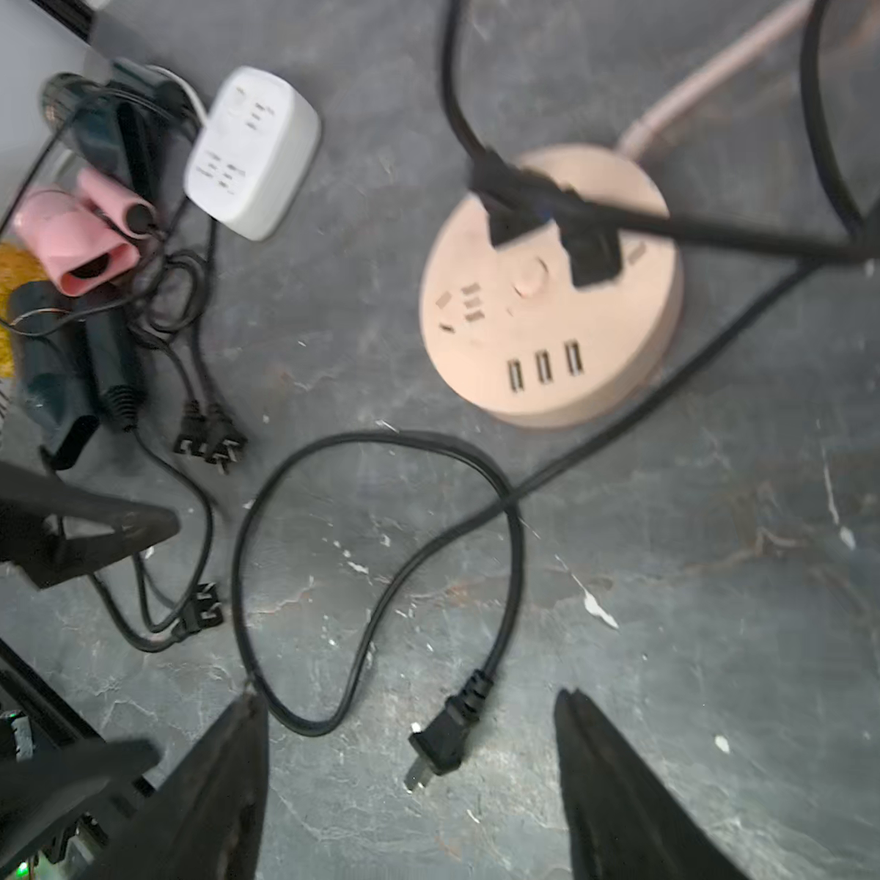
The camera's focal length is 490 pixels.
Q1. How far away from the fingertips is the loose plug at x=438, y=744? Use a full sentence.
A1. The distance from the fingertips to the loose plug at x=438, y=744 is 13.0 cm.

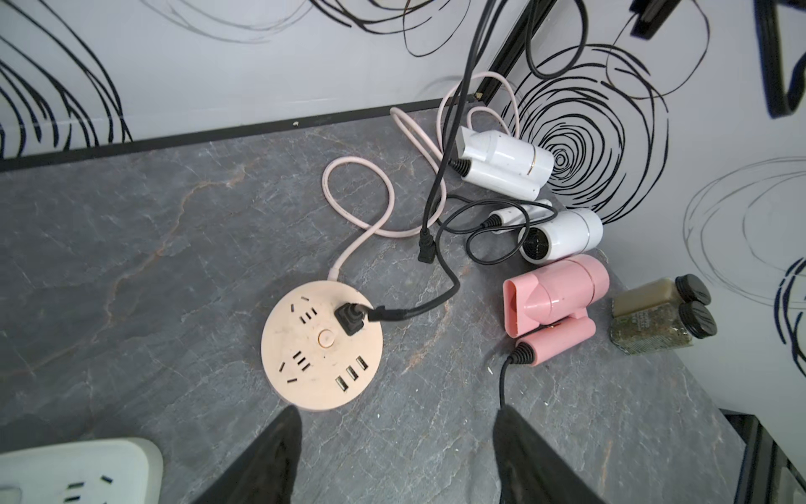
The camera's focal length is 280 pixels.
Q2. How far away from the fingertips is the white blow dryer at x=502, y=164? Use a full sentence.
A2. The distance from the fingertips to the white blow dryer at x=502, y=164 is 42.5 cm.

